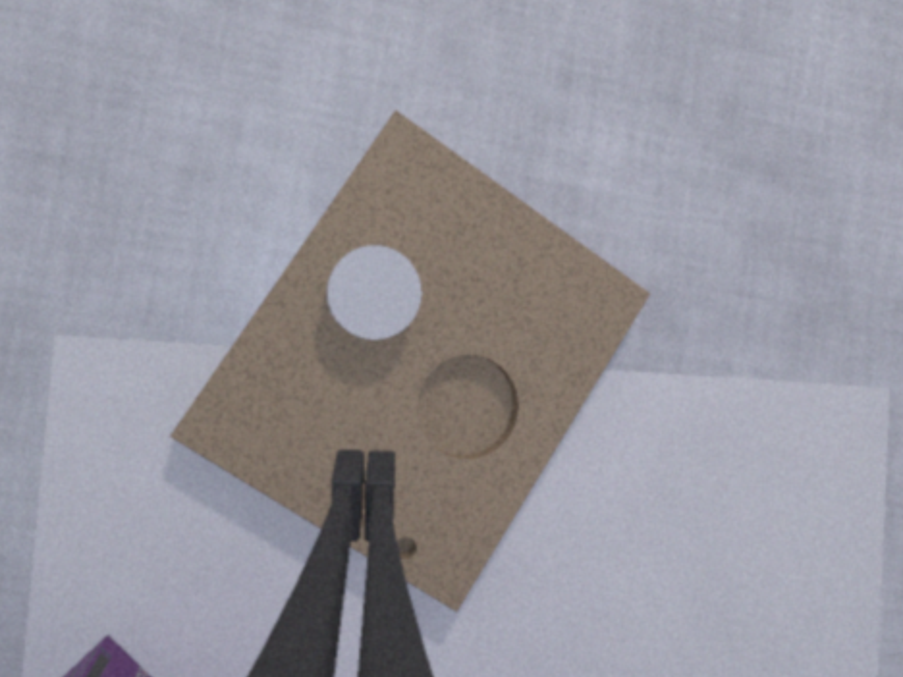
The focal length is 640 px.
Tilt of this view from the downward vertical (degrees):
13 deg
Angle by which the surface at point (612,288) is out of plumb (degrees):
90 deg
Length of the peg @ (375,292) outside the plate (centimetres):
1.1 cm
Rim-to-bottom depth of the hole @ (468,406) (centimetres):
0.7 cm
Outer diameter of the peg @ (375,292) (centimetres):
2.8 cm
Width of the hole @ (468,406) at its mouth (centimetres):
3.3 cm
